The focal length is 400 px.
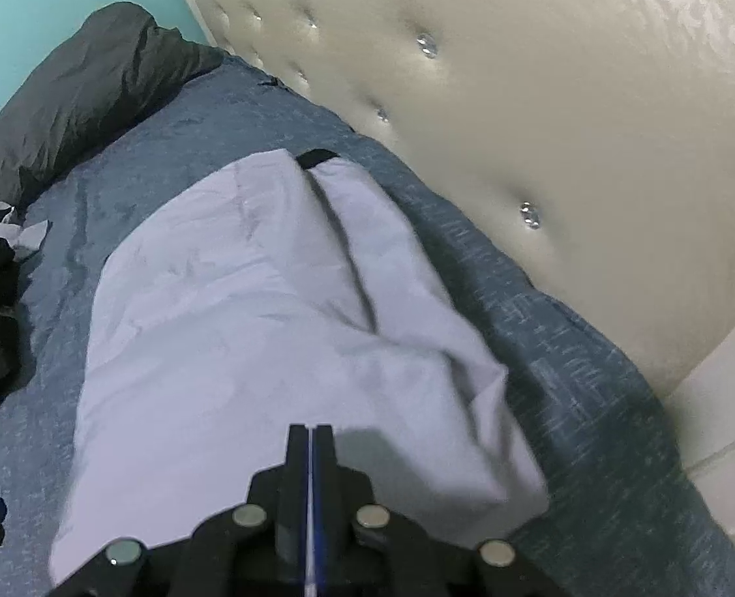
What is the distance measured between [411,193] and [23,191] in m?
0.906

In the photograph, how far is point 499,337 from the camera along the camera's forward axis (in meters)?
0.251

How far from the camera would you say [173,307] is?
23.7 centimetres

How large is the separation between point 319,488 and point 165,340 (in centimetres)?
16.0

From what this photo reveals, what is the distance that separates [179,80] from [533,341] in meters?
0.885

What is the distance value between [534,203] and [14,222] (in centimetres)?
99.1

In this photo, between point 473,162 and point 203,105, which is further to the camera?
point 203,105

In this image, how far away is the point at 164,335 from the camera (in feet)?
0.697

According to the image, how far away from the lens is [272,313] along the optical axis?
0.638ft

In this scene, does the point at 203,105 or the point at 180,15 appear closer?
the point at 203,105

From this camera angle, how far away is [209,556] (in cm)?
5.8

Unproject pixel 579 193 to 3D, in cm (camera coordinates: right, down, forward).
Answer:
(12.6, -6.3, 20.5)

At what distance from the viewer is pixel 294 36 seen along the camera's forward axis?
0.426m

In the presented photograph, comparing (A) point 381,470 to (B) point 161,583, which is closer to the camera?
(B) point 161,583

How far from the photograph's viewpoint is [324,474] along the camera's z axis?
0.093m

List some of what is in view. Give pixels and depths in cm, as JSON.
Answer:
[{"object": "cream tufted headboard", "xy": [537, 83], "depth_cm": 18.2}, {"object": "blue woven bedspread", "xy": [602, 358], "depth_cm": 23.0}, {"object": "dark grey pillow", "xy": [74, 90], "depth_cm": 62.5}]

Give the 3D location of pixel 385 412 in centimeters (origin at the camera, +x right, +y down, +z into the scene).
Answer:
(0.7, 4.3, 14.9)

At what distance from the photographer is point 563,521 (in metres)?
0.173
